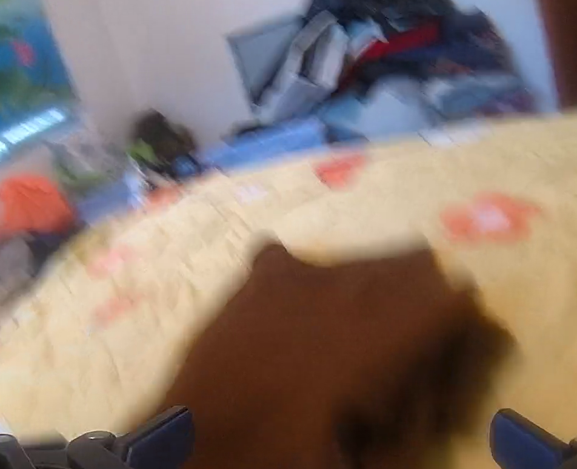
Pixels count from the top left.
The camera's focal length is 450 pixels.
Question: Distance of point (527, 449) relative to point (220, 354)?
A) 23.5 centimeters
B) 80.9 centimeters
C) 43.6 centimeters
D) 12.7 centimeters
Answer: A

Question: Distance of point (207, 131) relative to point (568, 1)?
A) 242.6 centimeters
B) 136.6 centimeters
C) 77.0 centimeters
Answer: A

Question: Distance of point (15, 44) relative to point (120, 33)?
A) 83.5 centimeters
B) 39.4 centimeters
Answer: A

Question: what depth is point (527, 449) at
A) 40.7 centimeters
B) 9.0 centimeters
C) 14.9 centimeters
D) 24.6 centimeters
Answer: B

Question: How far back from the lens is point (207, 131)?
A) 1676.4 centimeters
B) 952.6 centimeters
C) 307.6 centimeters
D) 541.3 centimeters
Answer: C

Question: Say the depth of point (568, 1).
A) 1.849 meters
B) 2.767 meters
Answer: A

